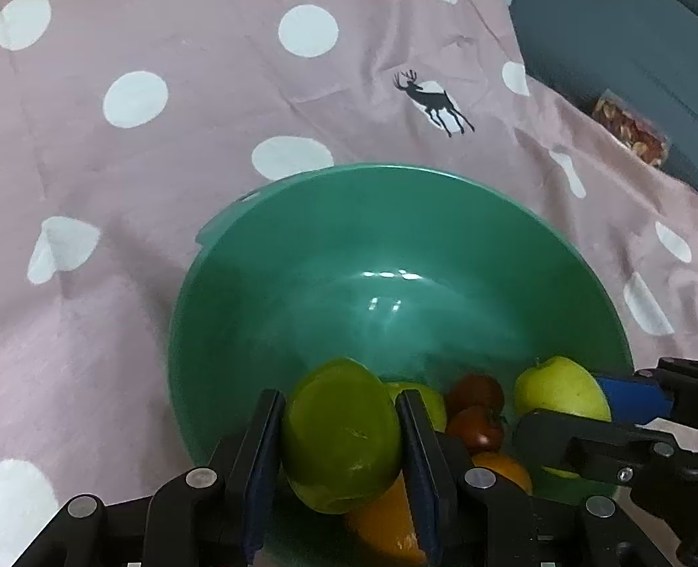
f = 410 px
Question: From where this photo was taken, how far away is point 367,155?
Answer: 0.355 m.

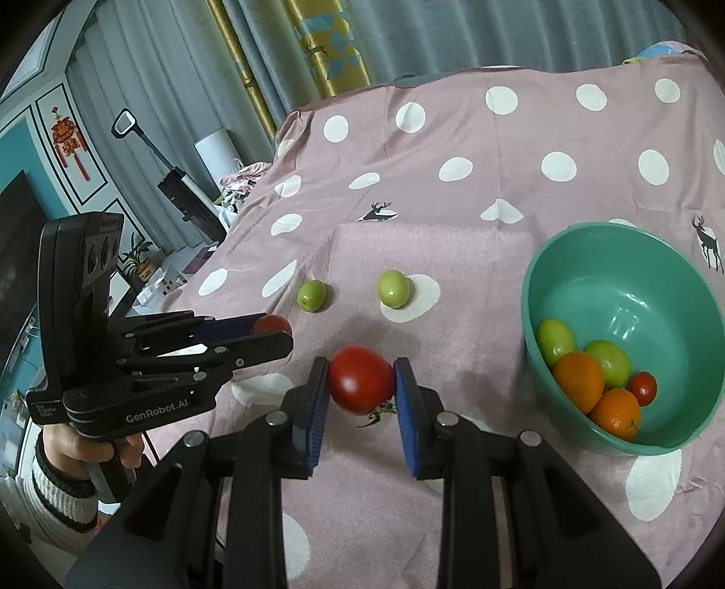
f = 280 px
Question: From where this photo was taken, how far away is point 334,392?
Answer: 0.108 m.

